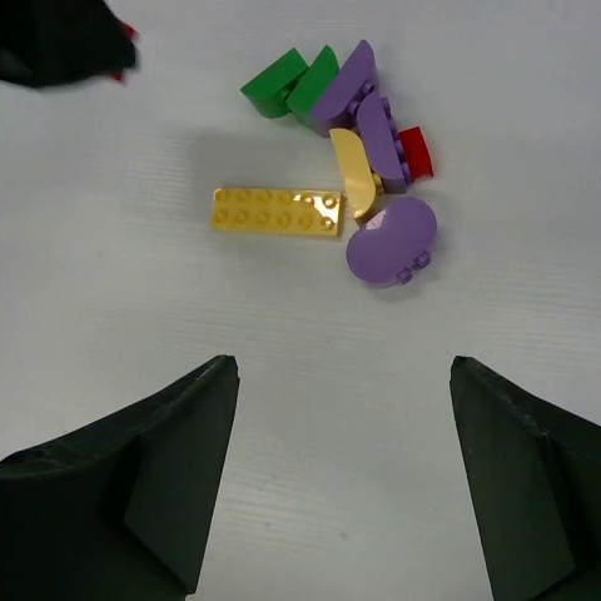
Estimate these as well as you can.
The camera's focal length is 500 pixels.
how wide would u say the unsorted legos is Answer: ~1.9 centimetres
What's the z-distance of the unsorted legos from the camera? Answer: ~31.7 centimetres
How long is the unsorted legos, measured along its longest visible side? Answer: ~5.9 centimetres
